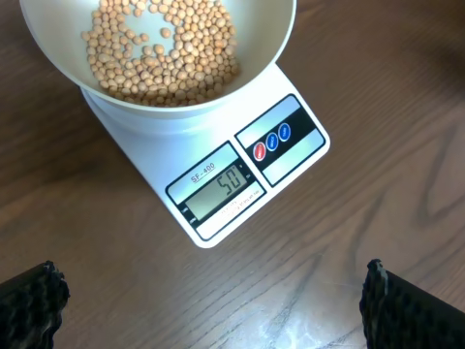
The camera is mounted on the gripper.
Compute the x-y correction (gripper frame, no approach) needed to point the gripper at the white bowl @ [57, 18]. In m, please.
left by 0.105 and up by 0.074
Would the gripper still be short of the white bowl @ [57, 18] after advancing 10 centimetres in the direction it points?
yes
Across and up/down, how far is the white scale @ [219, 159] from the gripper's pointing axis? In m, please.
right by 0.002 and down by 0.031
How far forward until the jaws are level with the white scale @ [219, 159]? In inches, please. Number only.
6.7
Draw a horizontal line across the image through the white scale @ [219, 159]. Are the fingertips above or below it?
below
